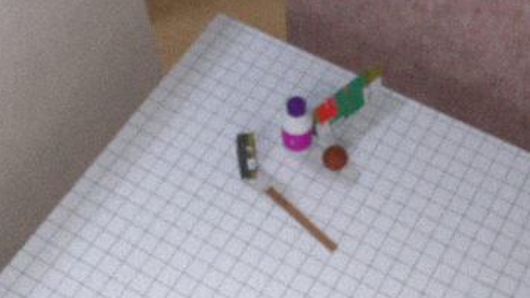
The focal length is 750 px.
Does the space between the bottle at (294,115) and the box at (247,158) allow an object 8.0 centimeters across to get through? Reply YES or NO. NO
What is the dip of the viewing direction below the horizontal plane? 57 degrees
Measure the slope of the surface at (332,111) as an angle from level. 76 degrees
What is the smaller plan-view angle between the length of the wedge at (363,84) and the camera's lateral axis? 41 degrees
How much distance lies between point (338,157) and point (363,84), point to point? 13.9 centimeters
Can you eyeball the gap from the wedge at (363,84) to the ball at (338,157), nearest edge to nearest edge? 3.5 centimeters
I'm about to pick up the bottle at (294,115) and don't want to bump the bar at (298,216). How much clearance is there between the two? 6.3 centimeters
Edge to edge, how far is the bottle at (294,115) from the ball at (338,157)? 2.5 centimeters
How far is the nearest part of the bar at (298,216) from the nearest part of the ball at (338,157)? 7.8 centimeters
